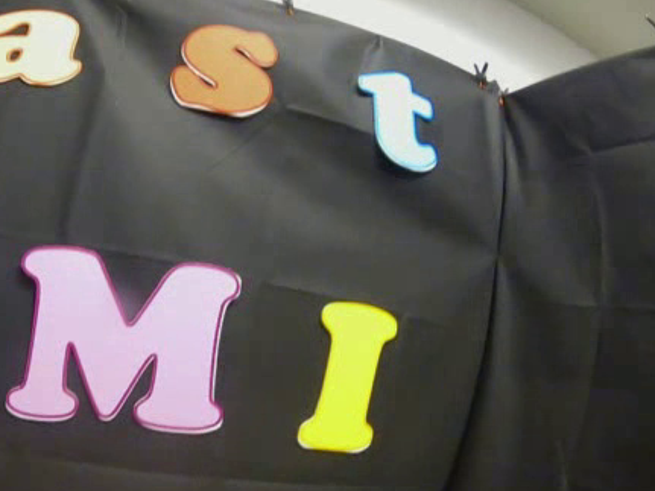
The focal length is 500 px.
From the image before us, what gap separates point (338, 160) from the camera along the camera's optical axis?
100.1 cm

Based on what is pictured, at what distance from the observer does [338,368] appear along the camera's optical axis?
889 millimetres

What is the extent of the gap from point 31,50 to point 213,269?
60.5 cm

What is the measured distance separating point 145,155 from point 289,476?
0.70 m

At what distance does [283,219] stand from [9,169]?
48.5 centimetres

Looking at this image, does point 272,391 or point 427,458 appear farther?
point 427,458

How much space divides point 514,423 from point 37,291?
0.96 m

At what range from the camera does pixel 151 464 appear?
27.07 inches

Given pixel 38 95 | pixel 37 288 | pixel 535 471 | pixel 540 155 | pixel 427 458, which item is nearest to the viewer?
pixel 37 288

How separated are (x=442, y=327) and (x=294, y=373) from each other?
0.36 meters

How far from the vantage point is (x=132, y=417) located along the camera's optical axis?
69.6 cm

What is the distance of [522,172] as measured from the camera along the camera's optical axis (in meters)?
1.22

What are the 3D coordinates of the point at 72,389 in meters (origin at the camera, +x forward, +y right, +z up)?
(0.662, -0.390, -0.248)

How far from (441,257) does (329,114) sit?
0.41m

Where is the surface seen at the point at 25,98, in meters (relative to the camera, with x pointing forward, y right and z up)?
(0.745, -0.493, 0.339)

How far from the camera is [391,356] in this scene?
95.1 centimetres

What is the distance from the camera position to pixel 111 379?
0.70 m

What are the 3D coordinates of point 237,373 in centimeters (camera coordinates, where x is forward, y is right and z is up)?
(79.7, -14.7, -24.4)

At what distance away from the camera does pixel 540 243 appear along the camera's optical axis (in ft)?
3.63

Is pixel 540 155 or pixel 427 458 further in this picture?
pixel 540 155

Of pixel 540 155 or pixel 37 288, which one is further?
pixel 540 155

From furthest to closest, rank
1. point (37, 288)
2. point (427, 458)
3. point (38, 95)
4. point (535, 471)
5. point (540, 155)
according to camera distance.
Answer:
point (540, 155)
point (427, 458)
point (535, 471)
point (38, 95)
point (37, 288)

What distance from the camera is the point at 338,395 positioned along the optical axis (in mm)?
877
